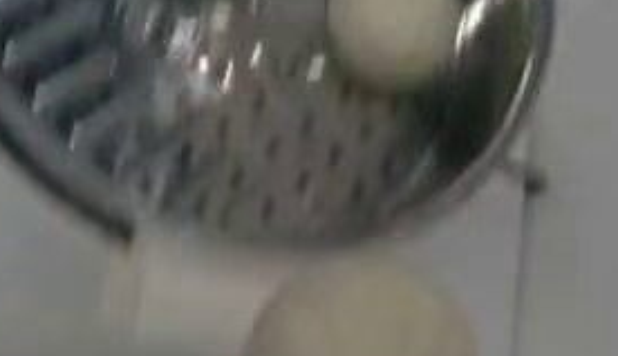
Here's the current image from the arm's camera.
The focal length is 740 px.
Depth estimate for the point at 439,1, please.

39.3 centimetres

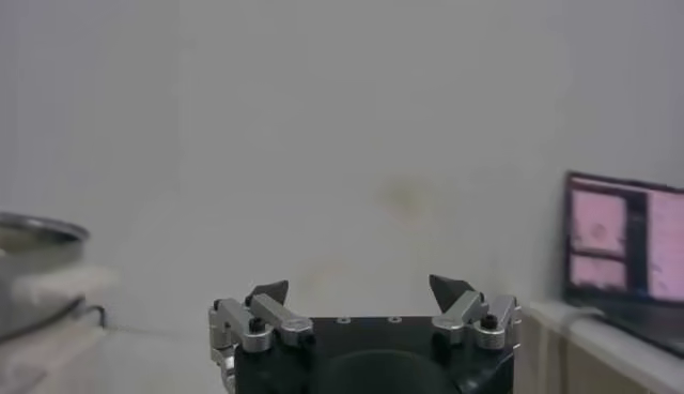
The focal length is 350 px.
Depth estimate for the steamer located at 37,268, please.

31.0 centimetres

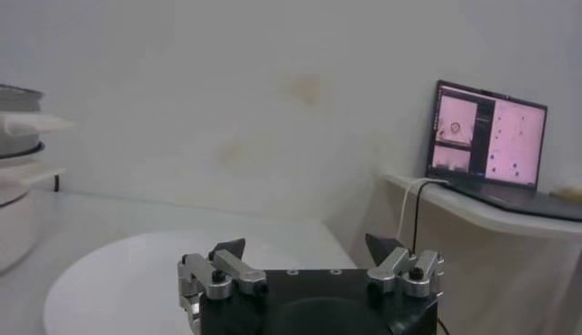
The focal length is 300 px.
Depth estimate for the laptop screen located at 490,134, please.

79.5 centimetres

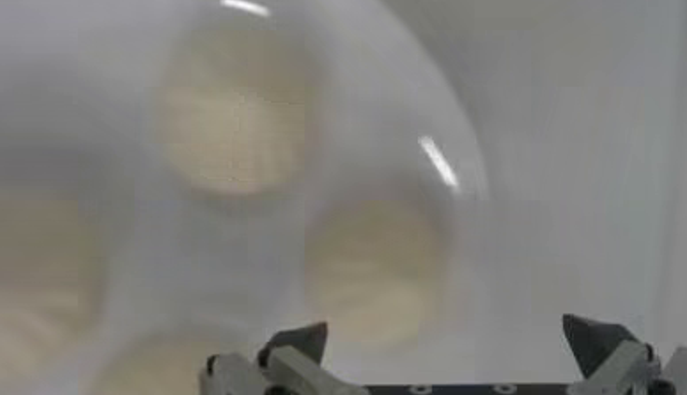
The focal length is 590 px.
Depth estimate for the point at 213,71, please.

29.8 centimetres

